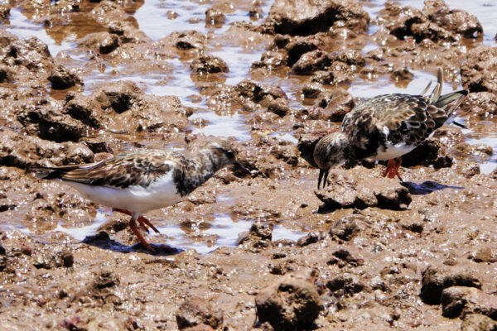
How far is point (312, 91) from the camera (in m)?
13.31
